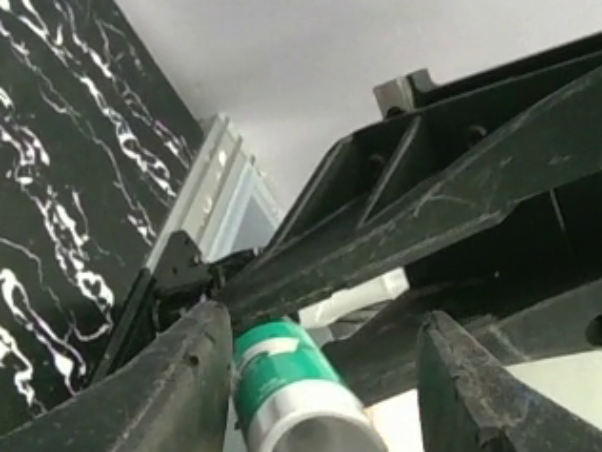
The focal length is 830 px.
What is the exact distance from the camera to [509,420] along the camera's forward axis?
3.40 inches

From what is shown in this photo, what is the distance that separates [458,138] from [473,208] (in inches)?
1.47

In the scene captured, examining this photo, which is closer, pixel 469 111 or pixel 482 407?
pixel 482 407

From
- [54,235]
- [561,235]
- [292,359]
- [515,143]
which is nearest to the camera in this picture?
[292,359]

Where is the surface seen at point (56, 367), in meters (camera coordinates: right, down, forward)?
(-0.182, 0.105, 0.623)

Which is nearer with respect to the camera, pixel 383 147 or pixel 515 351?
pixel 515 351

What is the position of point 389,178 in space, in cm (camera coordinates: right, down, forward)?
(2.1, -1.1, 19.5)

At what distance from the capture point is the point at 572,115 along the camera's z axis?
0.171m

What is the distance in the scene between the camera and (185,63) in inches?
34.75

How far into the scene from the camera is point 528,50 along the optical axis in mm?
807

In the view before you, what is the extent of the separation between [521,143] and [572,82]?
0.017m

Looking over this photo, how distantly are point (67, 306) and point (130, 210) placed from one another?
130 millimetres

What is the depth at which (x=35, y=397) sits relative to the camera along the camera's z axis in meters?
0.596

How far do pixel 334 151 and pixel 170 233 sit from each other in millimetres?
591

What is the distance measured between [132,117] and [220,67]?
138mm

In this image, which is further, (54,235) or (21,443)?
(54,235)

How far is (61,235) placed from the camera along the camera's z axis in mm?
666

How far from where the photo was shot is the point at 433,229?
0.173m

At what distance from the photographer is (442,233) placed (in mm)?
173

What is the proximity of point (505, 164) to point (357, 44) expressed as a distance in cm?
69.0

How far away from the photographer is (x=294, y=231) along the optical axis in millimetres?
202

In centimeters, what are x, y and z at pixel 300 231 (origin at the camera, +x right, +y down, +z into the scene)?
(0.0, 0.1, 20.1)

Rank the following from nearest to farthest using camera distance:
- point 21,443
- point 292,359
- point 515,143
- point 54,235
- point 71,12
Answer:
point 21,443 → point 292,359 → point 515,143 → point 54,235 → point 71,12
